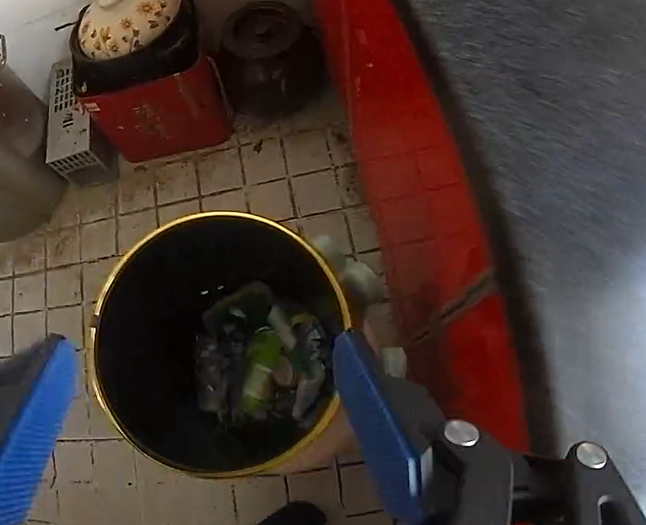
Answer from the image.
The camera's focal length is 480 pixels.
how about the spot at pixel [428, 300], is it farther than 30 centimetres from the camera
Yes

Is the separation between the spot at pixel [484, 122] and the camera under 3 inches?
No

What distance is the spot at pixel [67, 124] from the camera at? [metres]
0.922 metres

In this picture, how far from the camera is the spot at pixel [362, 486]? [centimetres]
81.1 centimetres

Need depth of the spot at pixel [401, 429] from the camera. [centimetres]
8.8 centimetres

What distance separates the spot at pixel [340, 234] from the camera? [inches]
38.6 inches

